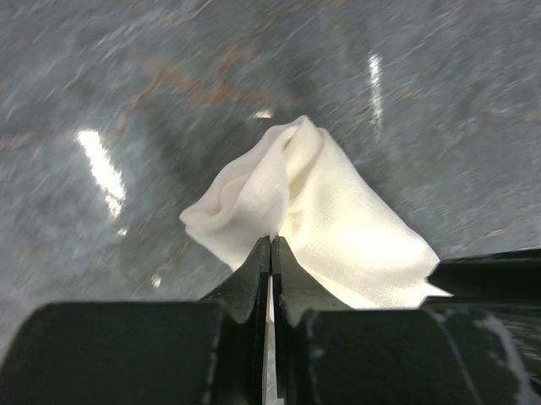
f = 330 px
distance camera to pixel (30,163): 13.7 cm.
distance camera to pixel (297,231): 17.7 cm.
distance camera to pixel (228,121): 15.5 cm.
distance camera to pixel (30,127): 13.3 cm.
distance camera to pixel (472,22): 17.6 cm.
